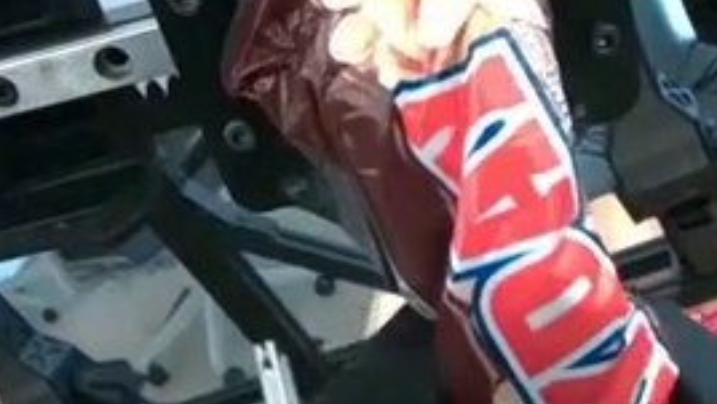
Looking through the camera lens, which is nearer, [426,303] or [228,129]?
[426,303]

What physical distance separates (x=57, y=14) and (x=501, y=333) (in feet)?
0.381

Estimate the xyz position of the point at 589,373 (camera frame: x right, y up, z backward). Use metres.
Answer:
(0.022, -0.016, -0.079)

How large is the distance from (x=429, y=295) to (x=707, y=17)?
11.0 cm

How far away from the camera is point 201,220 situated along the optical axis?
694 millimetres

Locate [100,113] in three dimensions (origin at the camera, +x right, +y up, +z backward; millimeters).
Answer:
(-47, 17, -170)

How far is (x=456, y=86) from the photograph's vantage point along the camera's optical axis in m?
0.085

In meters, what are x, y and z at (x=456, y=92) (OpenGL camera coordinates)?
(0.010, 0.011, -0.085)

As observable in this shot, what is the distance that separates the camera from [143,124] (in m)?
0.170

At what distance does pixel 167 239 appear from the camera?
0.706 meters

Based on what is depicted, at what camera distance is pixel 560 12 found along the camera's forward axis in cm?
14.0

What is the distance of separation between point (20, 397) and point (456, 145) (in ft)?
2.648

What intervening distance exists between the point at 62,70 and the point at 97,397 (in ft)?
2.465

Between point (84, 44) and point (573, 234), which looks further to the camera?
point (84, 44)

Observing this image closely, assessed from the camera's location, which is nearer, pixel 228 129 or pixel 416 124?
pixel 416 124

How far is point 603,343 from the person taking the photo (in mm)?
79

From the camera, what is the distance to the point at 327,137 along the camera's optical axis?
0.092 meters

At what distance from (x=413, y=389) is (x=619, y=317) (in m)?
0.021

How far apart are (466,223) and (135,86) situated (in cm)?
10.0

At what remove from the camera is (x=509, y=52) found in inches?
3.37

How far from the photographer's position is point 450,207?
0.275 feet
